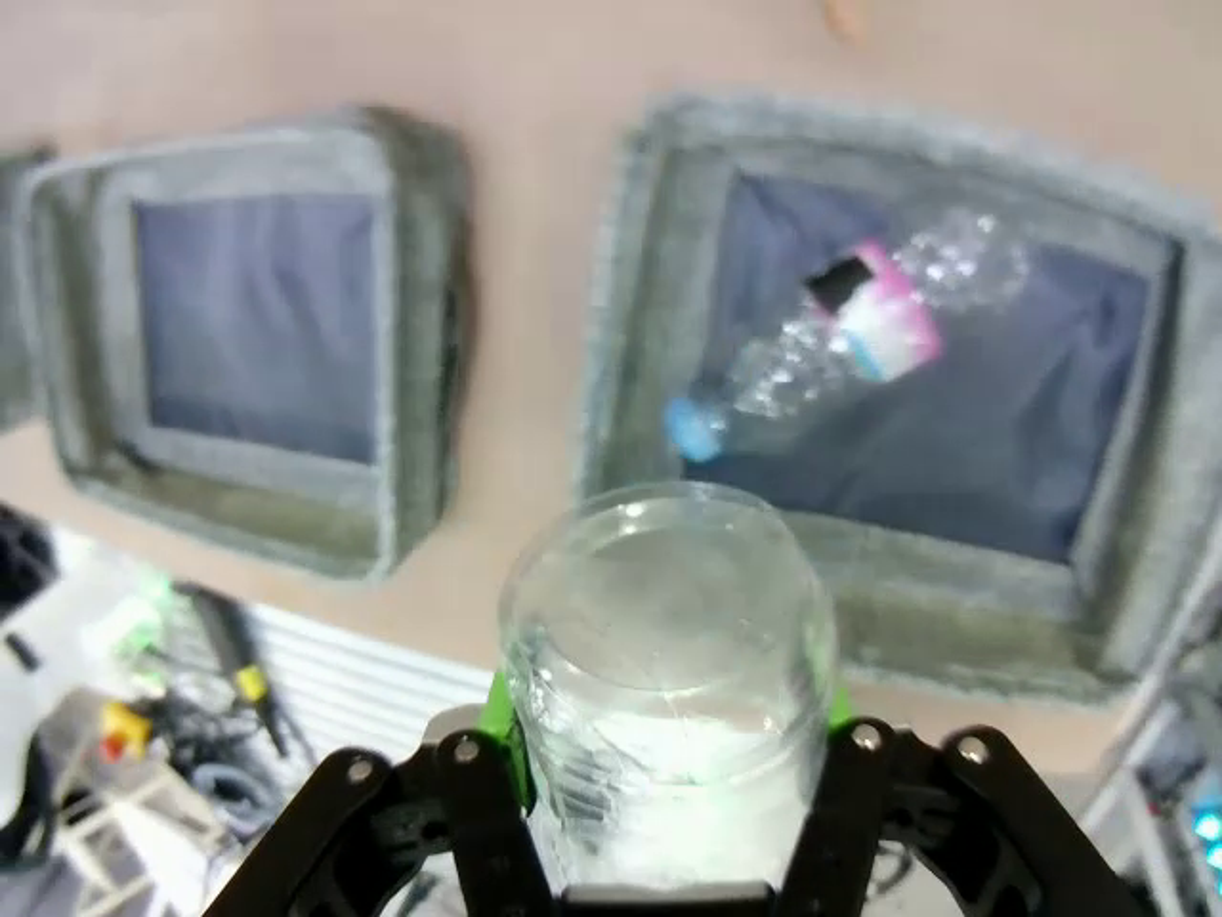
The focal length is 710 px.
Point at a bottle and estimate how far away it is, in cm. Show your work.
Pixel: (863, 323)
Opposite edges: (805, 280), (876, 382)
Size in pixels = √((876 - 805)² + (382 - 280)²) = 124 px
Physical size ≈ 4.9 cm
Distance = focal length · physical size / size in pixels = 710 · 4.9 / 124 = 28.1 cm
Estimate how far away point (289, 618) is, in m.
0.678
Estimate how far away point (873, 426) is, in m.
0.320
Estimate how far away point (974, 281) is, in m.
0.276
